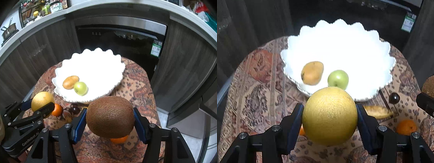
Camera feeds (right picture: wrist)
<question>How far into the scene is the dark plum seen at 395,98, counting from the camera in meters? Just the number.</question>
<answer>0.248</answer>
<question>I'm about to grab the big yellow fruit seen at 330,116. How wide is it in meters? Just the number.</question>
<answer>0.049</answer>
